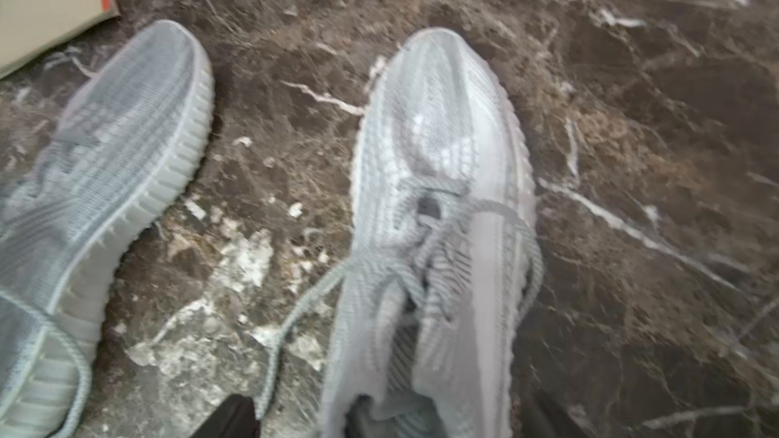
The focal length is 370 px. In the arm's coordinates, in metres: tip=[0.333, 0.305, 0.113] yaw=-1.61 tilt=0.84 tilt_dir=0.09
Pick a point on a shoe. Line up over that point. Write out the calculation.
Shoe: pixel (440, 274)
Spot straight below the gripper: (414, 386)
Gap right in the picture ≈ 0.015 m
Gap up in the picture ≈ 0.041 m
Picture right, in the arm's axes = (cos(yaw), sin(yaw)) = (cos(-1.61), sin(-1.61)) = (-0.039, -0.999)
Picture up, in the arm's axes = (-sin(yaw), cos(yaw)) = (0.999, -0.039)
Move = gap right · picture right + gap up · picture up = 0.015 · (-0.039, -0.999) + 0.041 · (0.999, -0.039) = (0.040, -0.017) m
New position = tip + move = (0.333, 0.305) + (0.040, -0.017) = (0.373, 0.288) m
Length of the move = √(0.040² + (-0.017)²) = 0.043 m
Already lined up (within 0.02 m)? 0.043 ≥ 0.02, so no
